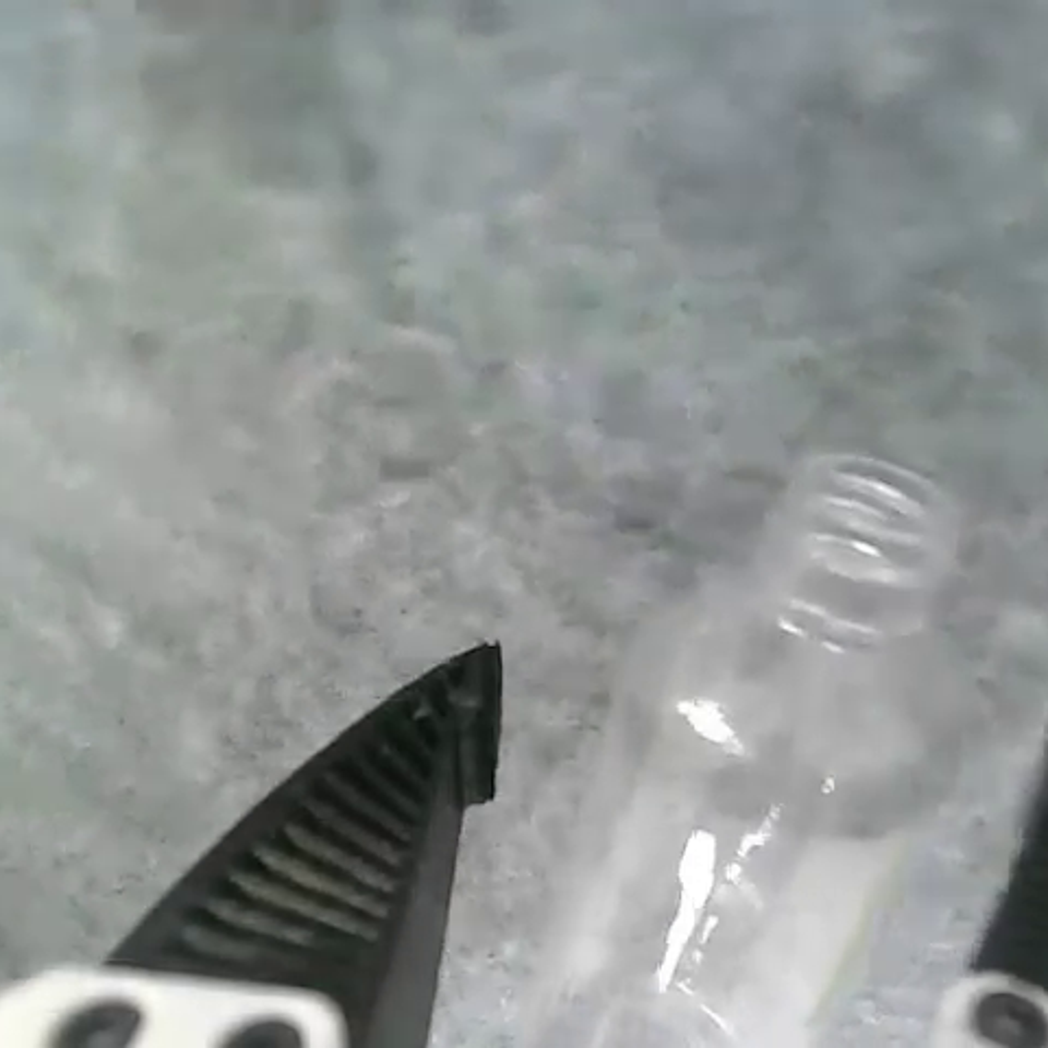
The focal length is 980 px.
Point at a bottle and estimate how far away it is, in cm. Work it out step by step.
Position in the image: (791, 719)
Endpoints: (608, 726), (924, 819)
Size in pixels = sqrt((924 - 608)^2 + (819 - 726)^2) = 329 px
Physical size ≈ 5.0 cm
Depth = focal length * physical size / size in pixels = 980 * 5.0 / 329 = 14.9 cm
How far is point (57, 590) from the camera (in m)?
0.150
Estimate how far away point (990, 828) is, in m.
0.151
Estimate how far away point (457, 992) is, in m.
0.183
